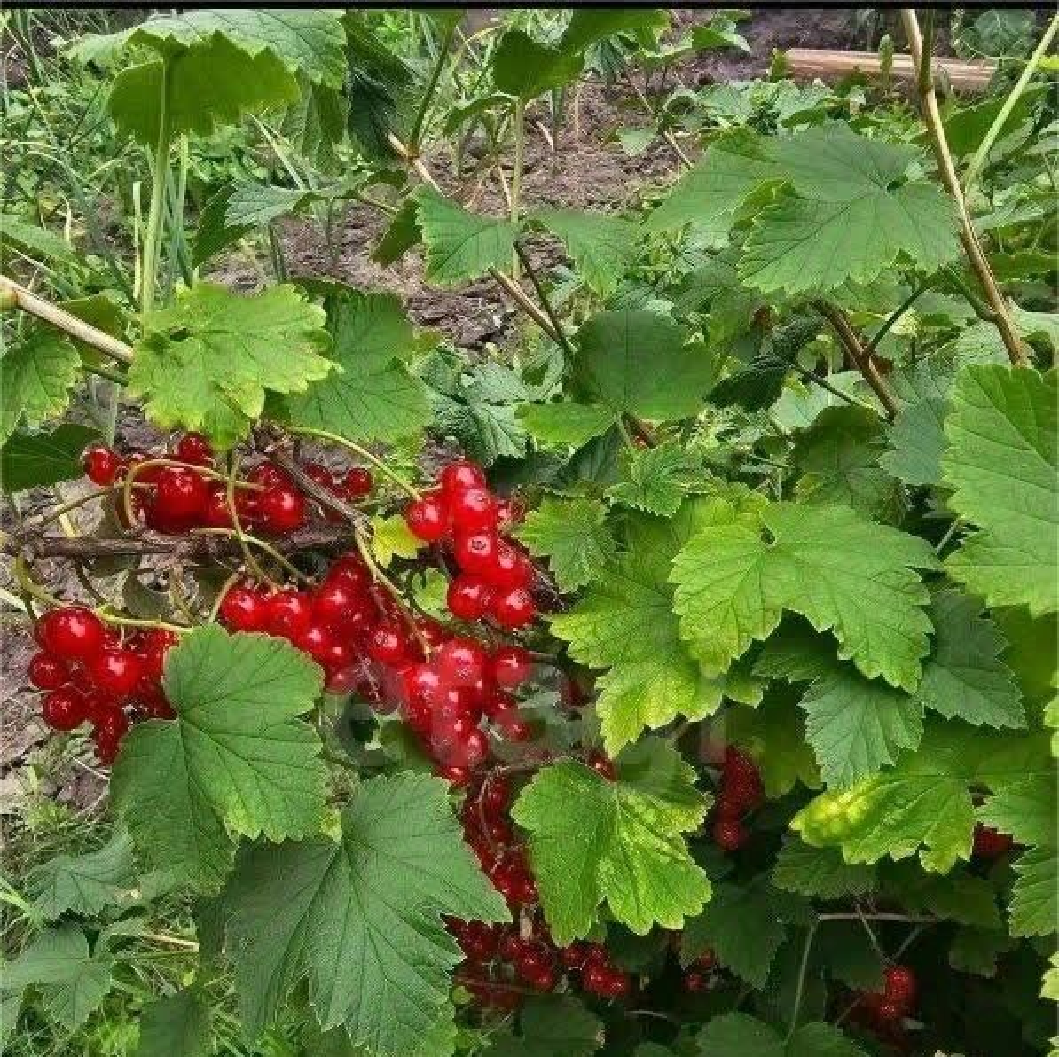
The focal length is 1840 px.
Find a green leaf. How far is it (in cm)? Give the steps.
Location: (362, 916)
Edges: (249, 1036), (454, 820)
Size in pixels = √((454 − 249)² + (1036 − 820)²) = 298 px
Actual size ≈ 5.2 cm
Depth = focal length × actual size ÷ size in pixels = 1840 × 5.2 ÷ 298 = 32.1 cm
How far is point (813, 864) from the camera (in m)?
0.353
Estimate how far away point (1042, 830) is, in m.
0.301
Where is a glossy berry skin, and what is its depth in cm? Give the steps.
Location: (71, 632)
Edges: (38, 628), (101, 635)
Size in pixels = √((101 − 38)² + (635 − 628)²) = 63 px
Actual size ≈ 1.1 cm
Depth = focal length × actual size ÷ size in pixels = 1840 × 1.1 ÷ 63 = 32.1 cm
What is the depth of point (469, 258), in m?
0.330
